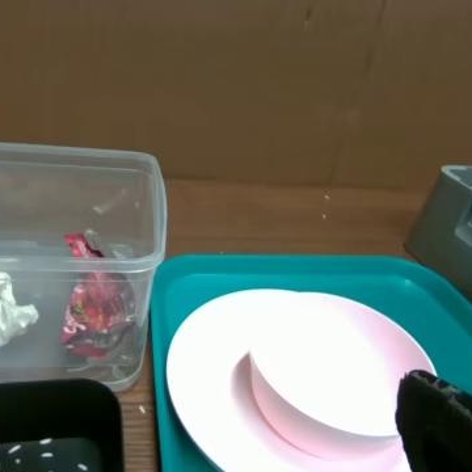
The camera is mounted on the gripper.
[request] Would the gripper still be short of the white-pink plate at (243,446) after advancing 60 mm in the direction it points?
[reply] yes
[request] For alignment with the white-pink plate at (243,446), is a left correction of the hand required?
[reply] no
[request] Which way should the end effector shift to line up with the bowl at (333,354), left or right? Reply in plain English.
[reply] Right.
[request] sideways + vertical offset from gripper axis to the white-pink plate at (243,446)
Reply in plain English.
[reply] It's 28 mm to the right and 151 mm down.
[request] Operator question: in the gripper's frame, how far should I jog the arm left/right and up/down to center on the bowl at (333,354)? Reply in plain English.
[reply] The alignment correction needed for the bowl at (333,354) in the gripper's frame is 103 mm to the right and 147 mm down.
